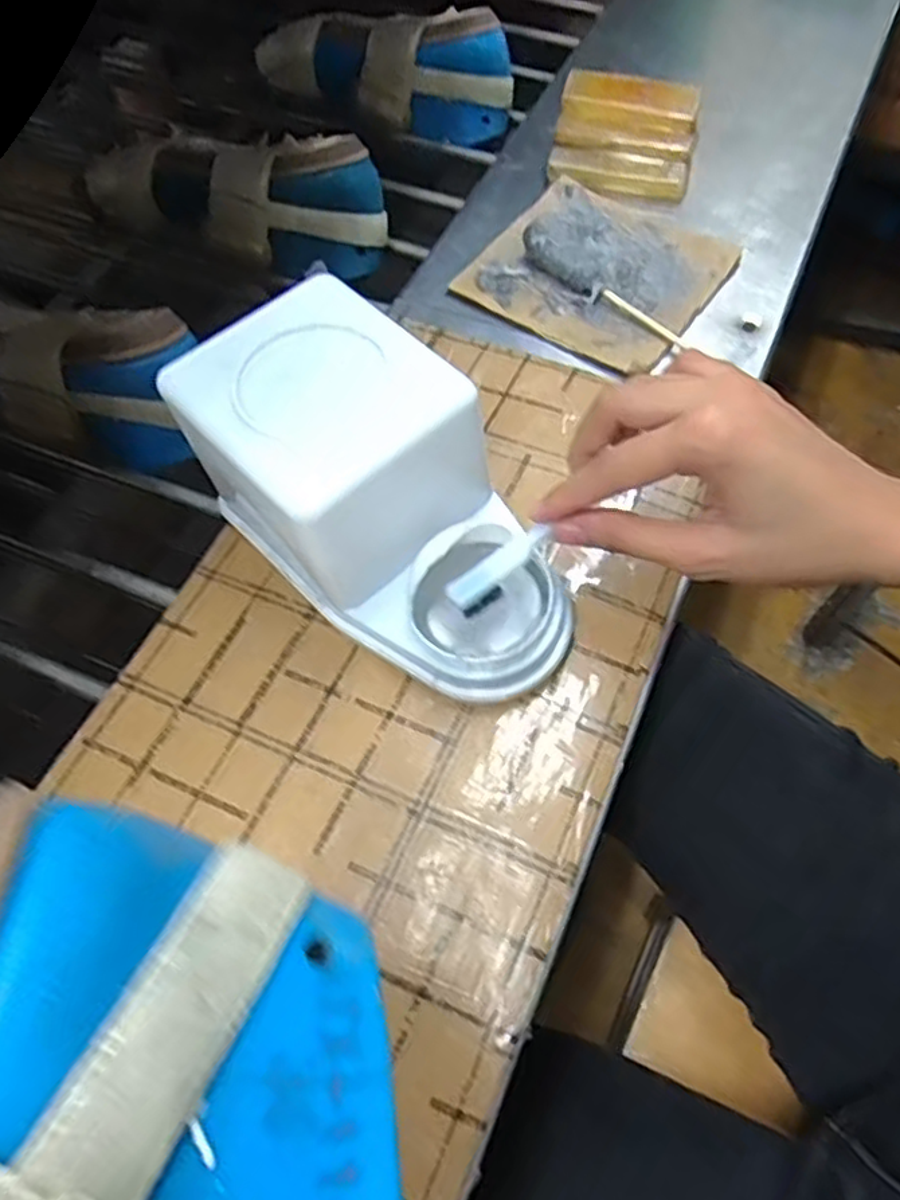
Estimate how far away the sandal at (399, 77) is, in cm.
65.9
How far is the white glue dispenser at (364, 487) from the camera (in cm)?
35.6
